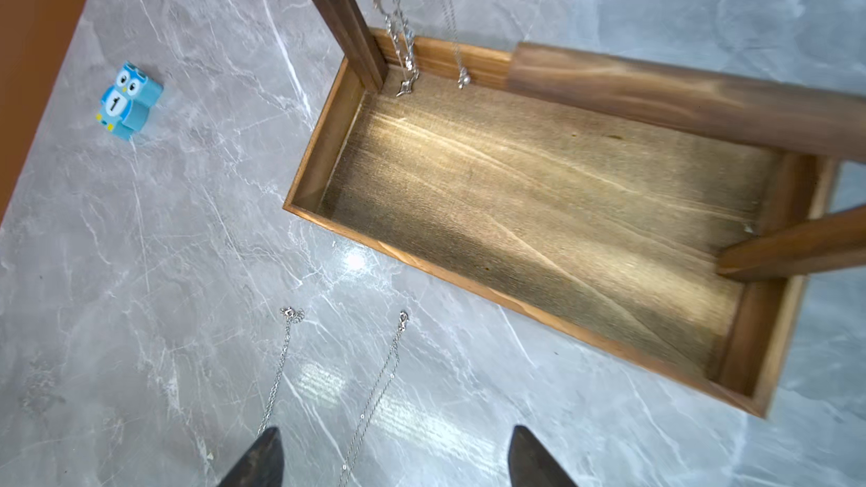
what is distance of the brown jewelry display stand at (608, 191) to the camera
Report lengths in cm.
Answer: It's about 23.8 cm away.
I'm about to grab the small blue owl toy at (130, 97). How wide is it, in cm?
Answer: That'd be about 5.3 cm.
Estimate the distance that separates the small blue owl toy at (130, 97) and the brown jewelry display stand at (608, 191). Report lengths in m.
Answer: Just about 0.468 m.
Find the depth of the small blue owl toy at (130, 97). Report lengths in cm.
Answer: I'd estimate 38.1 cm.
